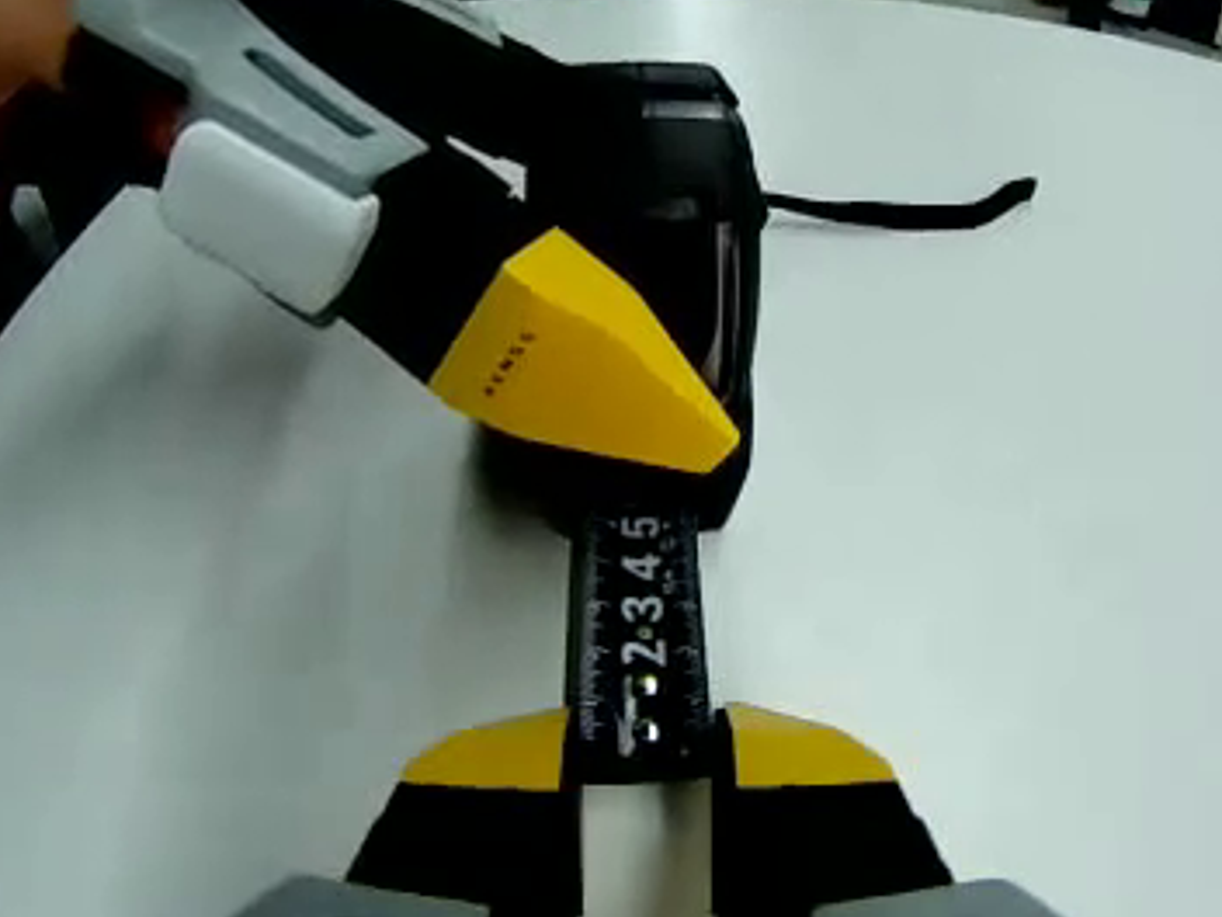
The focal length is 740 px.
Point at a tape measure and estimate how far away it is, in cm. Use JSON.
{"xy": [637, 689], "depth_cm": 11.3}
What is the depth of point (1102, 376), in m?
0.195
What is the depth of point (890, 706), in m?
0.126
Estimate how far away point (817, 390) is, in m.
0.191
